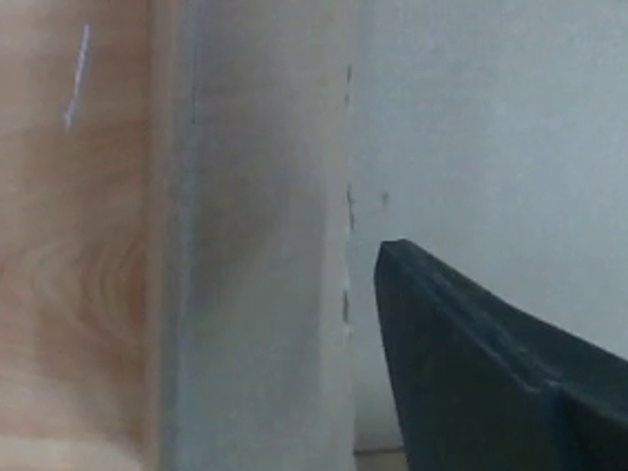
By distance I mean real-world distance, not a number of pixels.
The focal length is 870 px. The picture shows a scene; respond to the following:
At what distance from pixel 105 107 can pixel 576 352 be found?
0.115m

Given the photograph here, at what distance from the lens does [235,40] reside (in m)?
0.134

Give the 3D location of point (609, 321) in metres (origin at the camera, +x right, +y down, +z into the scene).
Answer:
(0.073, 0.021, 0.233)

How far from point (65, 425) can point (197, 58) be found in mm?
106

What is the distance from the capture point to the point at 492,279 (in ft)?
0.721

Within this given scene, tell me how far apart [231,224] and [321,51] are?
0.124ft

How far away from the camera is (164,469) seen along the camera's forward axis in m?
0.142

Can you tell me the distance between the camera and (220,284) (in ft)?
0.463

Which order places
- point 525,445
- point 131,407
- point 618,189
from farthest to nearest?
point 618,189, point 131,407, point 525,445

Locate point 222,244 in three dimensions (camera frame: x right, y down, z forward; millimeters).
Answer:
(-15, 1, 140)

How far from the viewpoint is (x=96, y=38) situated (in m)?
0.177

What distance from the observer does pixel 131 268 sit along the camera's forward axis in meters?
0.192

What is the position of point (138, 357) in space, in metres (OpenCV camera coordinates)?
(-0.040, 0.028, 0.198)

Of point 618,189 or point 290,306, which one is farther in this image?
point 618,189

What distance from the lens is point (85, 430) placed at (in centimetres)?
19.8

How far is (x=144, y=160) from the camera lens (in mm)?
187

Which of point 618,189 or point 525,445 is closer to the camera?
point 525,445

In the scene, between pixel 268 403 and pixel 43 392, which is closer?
pixel 268 403

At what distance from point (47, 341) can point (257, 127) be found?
8.1cm

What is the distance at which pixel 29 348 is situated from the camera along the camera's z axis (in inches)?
7.45

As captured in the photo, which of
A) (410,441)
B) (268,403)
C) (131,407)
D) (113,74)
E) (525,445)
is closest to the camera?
(525,445)

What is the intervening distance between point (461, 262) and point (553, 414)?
0.429 ft
